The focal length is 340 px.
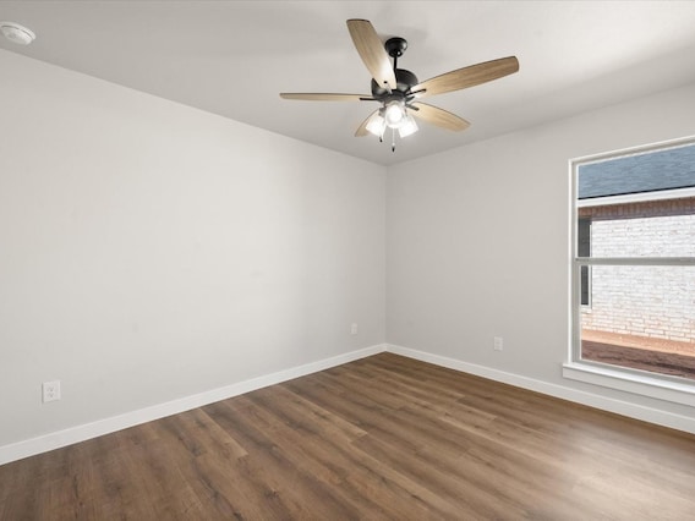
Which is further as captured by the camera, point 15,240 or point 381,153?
point 381,153

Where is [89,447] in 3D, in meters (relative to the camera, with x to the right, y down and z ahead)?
(-1.69, 1.23, 2.30)

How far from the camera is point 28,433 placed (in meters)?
2.21

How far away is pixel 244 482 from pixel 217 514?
24 cm

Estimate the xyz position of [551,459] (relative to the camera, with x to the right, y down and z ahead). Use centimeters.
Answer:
(126, 122, 207)

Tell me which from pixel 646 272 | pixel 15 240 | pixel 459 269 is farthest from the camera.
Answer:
pixel 459 269

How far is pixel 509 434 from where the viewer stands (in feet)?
7.76

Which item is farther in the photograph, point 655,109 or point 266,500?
point 655,109

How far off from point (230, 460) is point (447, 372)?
2.40 meters

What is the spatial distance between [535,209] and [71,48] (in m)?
3.70

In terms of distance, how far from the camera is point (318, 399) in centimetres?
302

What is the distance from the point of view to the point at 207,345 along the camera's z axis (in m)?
3.00

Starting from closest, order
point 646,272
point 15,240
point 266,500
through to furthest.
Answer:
point 266,500 → point 15,240 → point 646,272

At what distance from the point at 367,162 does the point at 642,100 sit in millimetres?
2698

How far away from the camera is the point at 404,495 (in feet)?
5.83

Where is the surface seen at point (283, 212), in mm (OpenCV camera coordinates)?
(-653, -497, 3527)

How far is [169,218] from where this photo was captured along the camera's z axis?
2.79 meters

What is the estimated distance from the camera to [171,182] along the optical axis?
2794 mm

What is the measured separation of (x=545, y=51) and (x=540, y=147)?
1287 mm

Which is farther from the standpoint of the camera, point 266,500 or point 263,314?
point 263,314

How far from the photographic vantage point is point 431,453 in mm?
2163

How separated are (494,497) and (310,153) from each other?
11.0ft

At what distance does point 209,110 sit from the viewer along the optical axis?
9.69 ft
